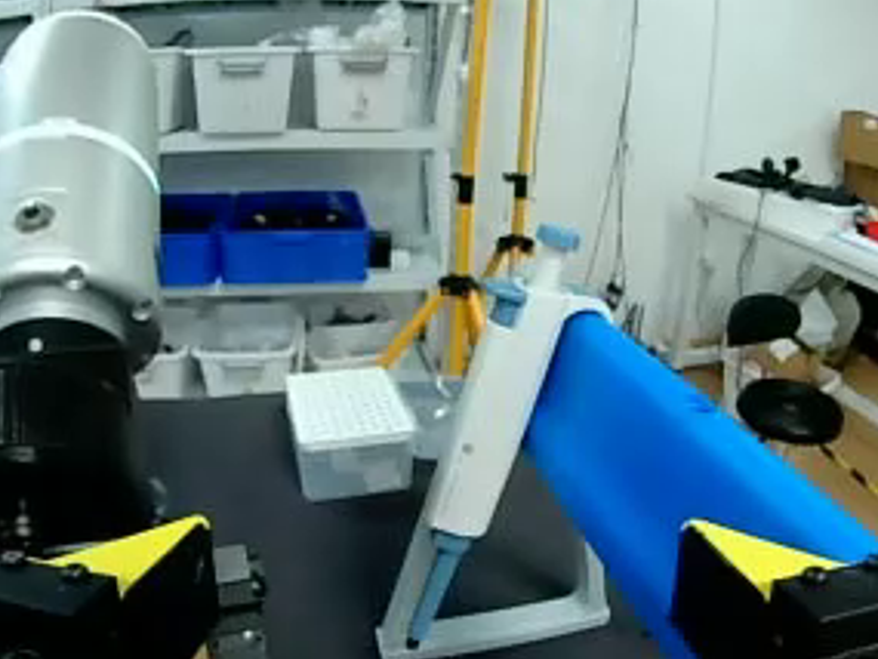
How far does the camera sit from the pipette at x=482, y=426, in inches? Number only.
10.7
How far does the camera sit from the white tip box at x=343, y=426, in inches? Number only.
21.9
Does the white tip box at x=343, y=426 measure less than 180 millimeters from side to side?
Yes.
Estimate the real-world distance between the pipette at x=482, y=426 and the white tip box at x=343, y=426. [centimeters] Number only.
31.0
